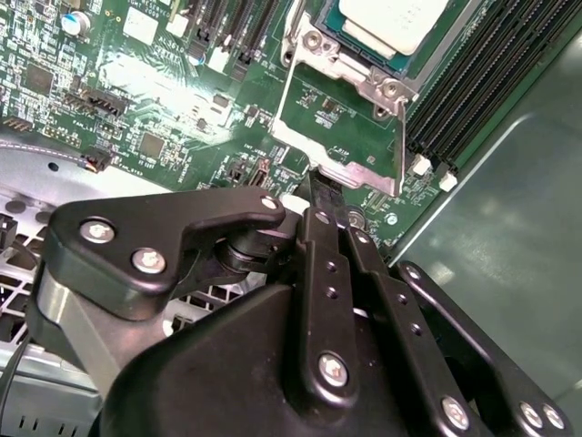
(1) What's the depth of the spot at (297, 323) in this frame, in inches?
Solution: 2.9
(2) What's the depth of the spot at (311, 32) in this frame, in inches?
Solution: 6.4
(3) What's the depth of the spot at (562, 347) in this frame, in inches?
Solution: 5.1
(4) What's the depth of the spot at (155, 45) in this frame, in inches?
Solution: 6.6
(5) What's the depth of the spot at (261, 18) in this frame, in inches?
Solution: 6.4
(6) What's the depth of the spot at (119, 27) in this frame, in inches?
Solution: 6.4
